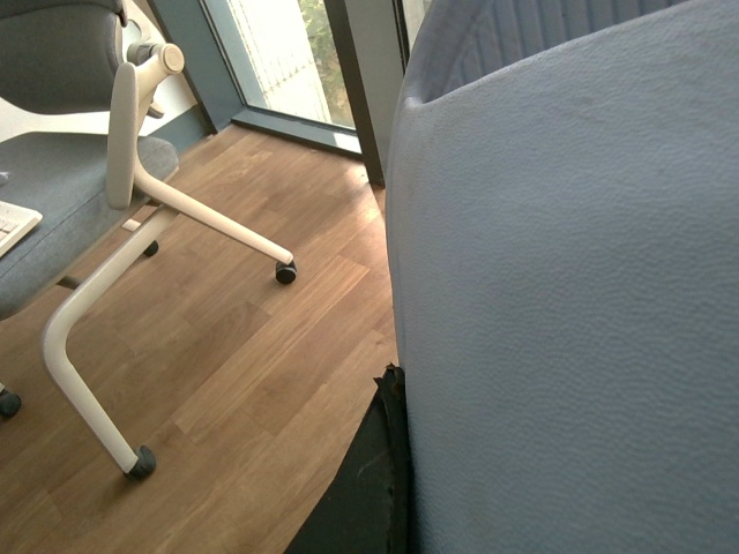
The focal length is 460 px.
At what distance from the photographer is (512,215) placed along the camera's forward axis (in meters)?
0.065

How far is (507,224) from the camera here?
6.5cm

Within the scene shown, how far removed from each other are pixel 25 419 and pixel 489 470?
1.181 metres

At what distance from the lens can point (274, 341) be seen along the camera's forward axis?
3.111 ft

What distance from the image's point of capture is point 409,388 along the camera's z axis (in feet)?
0.256

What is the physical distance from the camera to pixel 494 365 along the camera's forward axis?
0.066 meters

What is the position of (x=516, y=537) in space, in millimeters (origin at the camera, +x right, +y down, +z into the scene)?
(21, 35, 64)

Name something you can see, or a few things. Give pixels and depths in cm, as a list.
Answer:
- pale blue sandal [566,323]: 6.1 cm
- slide [566,299]: 6.1 cm

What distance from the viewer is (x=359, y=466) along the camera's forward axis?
6.6 centimetres

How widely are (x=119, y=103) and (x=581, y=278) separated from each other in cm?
70.7

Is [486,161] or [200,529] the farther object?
[200,529]

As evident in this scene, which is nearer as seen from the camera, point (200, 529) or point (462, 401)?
point (462, 401)

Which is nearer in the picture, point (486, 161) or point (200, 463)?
point (486, 161)

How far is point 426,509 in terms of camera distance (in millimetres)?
71

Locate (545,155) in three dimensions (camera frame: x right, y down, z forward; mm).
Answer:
(25, -18, 64)

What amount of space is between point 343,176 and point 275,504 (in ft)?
2.878

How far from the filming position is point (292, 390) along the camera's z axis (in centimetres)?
85.6
